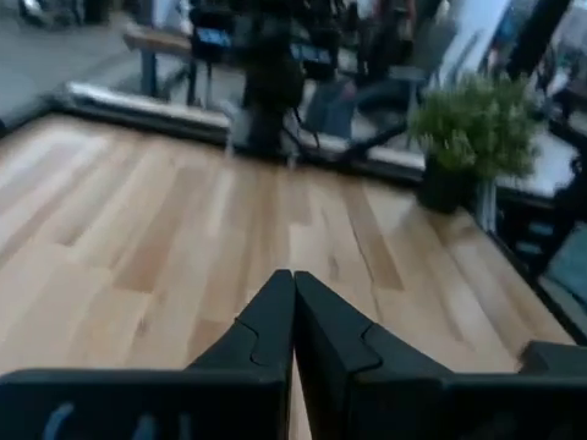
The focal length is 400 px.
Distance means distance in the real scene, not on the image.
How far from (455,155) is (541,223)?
0.312 m

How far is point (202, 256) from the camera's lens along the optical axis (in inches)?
16.50

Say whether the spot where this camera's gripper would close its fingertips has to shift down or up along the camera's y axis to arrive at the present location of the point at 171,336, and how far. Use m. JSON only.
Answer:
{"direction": "down", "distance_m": 0.076}

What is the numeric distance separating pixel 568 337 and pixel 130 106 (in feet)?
2.448

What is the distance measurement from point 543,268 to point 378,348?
0.881 meters

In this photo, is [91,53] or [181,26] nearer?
[181,26]

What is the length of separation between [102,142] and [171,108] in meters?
0.221

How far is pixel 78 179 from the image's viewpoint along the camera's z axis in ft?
1.604

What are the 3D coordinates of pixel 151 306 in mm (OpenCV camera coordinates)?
(-126, 76, 340)

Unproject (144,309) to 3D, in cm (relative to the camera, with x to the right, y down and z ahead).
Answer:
(-13.0, 7.8, 33.5)

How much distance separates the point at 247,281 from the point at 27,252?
21.3 centimetres

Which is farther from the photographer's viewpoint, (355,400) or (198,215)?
(198,215)

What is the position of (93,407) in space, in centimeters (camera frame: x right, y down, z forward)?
(-1.8, 1.7, 3.3)

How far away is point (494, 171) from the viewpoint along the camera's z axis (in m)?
0.562

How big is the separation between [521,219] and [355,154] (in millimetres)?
333

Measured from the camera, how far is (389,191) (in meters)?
0.696

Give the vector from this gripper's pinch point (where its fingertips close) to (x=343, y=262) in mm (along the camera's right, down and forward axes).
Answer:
(56, 30, 363)

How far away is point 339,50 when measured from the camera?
46.7cm

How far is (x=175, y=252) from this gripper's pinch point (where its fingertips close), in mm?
328

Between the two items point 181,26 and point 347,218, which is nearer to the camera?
point 347,218

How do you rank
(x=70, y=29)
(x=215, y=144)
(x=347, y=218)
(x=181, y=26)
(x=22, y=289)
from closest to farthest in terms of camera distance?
(x=22, y=289) < (x=347, y=218) < (x=215, y=144) < (x=181, y=26) < (x=70, y=29)

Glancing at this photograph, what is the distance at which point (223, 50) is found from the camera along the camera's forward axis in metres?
0.495

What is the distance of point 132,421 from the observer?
1.34 inches

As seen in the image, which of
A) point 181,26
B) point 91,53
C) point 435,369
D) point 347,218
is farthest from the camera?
point 91,53

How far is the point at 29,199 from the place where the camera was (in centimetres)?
42.5

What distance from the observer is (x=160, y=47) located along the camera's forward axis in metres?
1.618

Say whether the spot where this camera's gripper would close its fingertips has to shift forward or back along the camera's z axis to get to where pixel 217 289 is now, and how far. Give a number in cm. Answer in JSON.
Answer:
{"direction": "forward", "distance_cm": 27.0}
